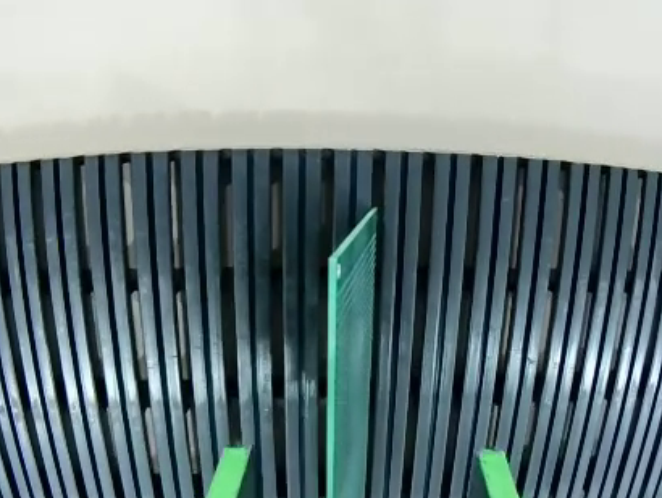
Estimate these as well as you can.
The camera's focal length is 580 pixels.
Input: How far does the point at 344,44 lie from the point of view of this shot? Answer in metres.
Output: About 0.192 m.
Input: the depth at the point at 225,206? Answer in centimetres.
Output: About 18.4 cm.
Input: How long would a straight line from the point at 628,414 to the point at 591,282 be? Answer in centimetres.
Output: About 6.0 cm.
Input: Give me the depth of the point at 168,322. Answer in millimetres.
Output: About 185 mm.
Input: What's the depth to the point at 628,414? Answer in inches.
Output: About 8.0 in.
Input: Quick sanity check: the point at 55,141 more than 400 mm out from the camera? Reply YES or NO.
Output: NO.
